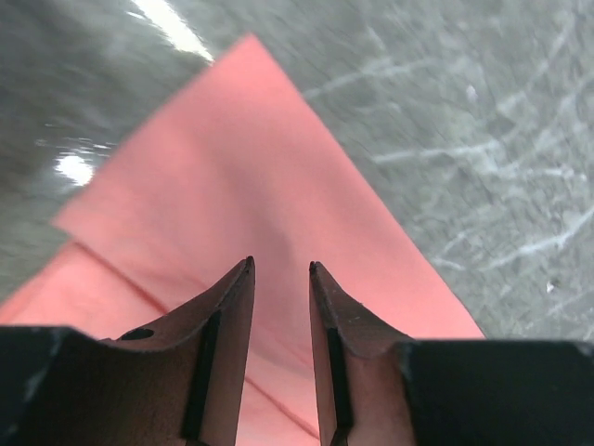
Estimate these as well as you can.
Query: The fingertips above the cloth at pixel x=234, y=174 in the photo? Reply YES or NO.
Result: NO.
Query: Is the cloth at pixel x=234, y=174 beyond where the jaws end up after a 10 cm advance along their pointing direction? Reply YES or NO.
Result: NO
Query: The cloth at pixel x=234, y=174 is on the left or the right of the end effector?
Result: With the gripper as reference, the cloth at pixel x=234, y=174 sits to the left.
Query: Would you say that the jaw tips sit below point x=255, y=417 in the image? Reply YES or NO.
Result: NO.
